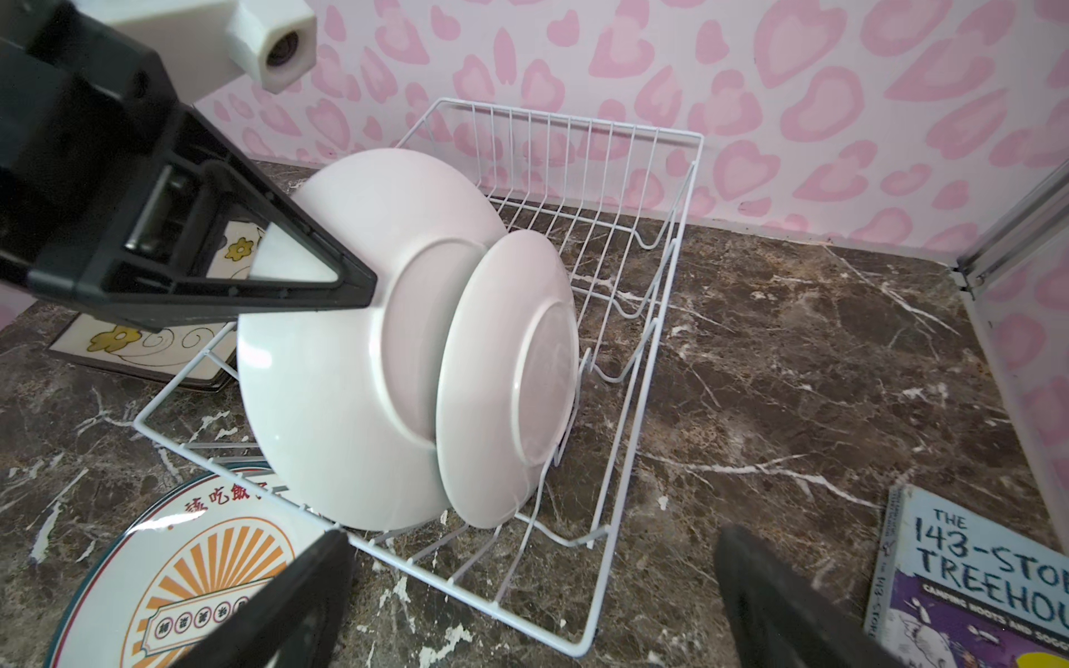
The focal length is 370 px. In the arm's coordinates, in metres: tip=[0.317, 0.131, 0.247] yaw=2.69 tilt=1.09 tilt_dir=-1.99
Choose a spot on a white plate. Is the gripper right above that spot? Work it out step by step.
White plate: pixel (510, 363)
Where the gripper would land: (550, 597)
Offset right in the image ≈ -0.013 m
Offset up in the image ≈ 0.089 m
Image right, in the arm's axes = (cos(yaw), sin(yaw)) = (cos(2.69), sin(2.69)) = (-0.900, 0.436)
Image up, in the arm's axes = (-sin(yaw), cos(yaw)) = (-0.436, -0.900)
Move = offset right * image right + offset up * image up = -0.013 * (-0.900, 0.436) + 0.089 * (-0.436, -0.900) = (-0.027, -0.086) m
New position = tip + move = (0.317, 0.131) + (-0.027, -0.086) = (0.290, 0.045) m
Length of the move = sqrt((-0.027)^2 + (-0.086)^2) = 0.090 m
Lined up (within 0.02 m)? 0.090 >= 0.02, so no
